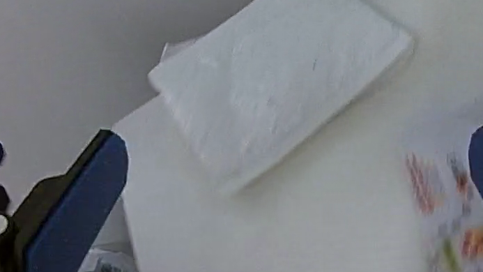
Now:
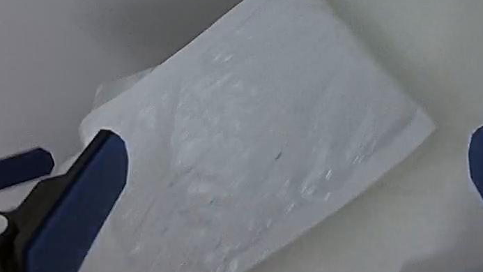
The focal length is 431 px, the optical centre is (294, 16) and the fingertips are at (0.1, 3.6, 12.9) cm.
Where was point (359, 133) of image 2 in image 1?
[365, 47]
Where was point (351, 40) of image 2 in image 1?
out of view
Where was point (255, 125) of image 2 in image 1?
[293, 52]
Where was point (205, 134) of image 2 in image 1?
[257, 64]
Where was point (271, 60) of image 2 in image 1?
[301, 14]
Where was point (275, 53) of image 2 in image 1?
[304, 10]
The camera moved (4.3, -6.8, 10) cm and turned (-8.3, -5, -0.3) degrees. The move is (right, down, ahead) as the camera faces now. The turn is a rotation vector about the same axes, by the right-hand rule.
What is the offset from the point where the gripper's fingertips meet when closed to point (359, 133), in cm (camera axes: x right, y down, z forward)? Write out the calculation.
Same point in image 1: (365, 47)
Lens distortion: small
Corrected for the turn = (365, 47) rotated by (8.3, 5, 0.3) degrees = (404, -15)
Parallax in y = -15 − 133 = -148 px
Pixels from centre = -15 − 16 = -31 px
Depth = (focal length × move down − pixels from centre × move ahead) / parallax = (431 × (-6.8) − (-31) × 10) / (-148) = (-2930.8 − (-310)) / (-148) = -2620.8 / (-148) = 17.7 cm
Right of the camera ≈ 2.8 cm
Down from the camera ≈ 5.0 cm
From the fingertips = (right, down, depth) − fingertips = (2.8, 5.0, 17.7) − (0.1, 3.6, 12.9) = (2.7, 1.4, 4.8) cm
Between the fingers? no
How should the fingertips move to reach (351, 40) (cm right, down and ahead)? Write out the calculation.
Same point in image 1: out of view, so can't triangulate
Estimated depth ≈ 19.8 cm
Right of the camera = (x − centre x) × depth / focal length = (351 − 294) × 19.8 / 431 = 2.6 cm
Down from the camera = (y − centre y) × depth / focal length = (40 − 16) × 19.8 / 431 = 1.1 cm
From the fingertips = (right, down, depth) − fingertips = (2.6, 1.1, 19.8) − (0.1, 3.6, 12.9) = (2.5, -2.5, 6.9) cm
Between the fingers? no
